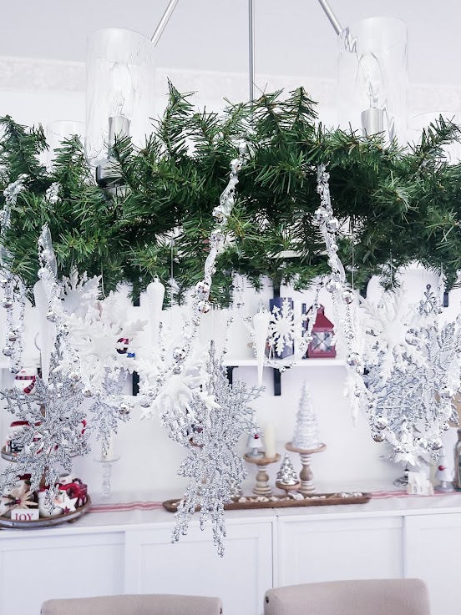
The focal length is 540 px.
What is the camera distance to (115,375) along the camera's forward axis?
782 mm

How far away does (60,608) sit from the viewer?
4.74 ft

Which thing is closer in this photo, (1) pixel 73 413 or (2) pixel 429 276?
(1) pixel 73 413

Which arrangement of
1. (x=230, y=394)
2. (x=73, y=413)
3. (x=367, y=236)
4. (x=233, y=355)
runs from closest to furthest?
1. (x=367, y=236)
2. (x=73, y=413)
3. (x=230, y=394)
4. (x=233, y=355)

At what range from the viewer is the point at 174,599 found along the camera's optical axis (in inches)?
58.1

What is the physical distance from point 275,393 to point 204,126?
6.83 feet

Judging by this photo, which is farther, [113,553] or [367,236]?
[113,553]

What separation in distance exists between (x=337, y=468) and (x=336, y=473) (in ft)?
0.08

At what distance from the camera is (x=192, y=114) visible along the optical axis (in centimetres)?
49

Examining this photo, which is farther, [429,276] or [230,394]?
[429,276]

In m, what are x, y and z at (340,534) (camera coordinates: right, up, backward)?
(0.43, -0.89, -2.12)

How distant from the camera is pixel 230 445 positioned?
4.15 ft

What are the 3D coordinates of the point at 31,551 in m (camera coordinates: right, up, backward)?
(-0.72, -0.88, -1.96)

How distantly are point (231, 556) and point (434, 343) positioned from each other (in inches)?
61.0

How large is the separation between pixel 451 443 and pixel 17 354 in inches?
91.4

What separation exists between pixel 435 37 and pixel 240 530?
1979 mm

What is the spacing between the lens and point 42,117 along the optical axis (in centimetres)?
228

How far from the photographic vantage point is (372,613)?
4.91ft

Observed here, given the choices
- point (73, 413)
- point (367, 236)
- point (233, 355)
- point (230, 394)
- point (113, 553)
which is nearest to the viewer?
point (367, 236)

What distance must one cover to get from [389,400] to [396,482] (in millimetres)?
1727

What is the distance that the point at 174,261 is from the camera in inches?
27.7

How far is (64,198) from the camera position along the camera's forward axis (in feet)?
1.86

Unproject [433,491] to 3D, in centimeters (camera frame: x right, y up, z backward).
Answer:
(88, -80, -234)
